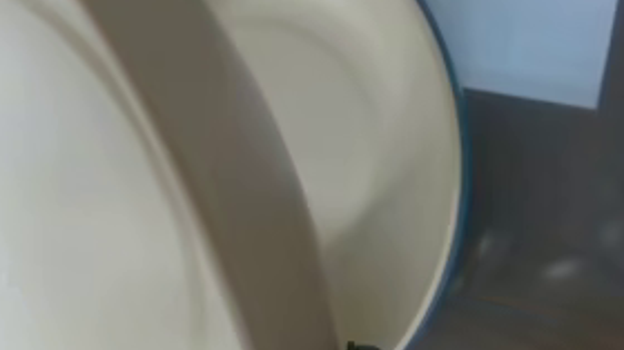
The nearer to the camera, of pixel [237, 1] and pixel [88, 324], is pixel [88, 324].
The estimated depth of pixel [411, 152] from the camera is 26 centimetres.
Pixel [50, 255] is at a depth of 14 centimetres.
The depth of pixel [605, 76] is 26 centimetres.
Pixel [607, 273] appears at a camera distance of 27 centimetres.
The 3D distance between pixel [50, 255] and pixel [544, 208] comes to 19 centimetres.
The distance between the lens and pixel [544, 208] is 27 centimetres.
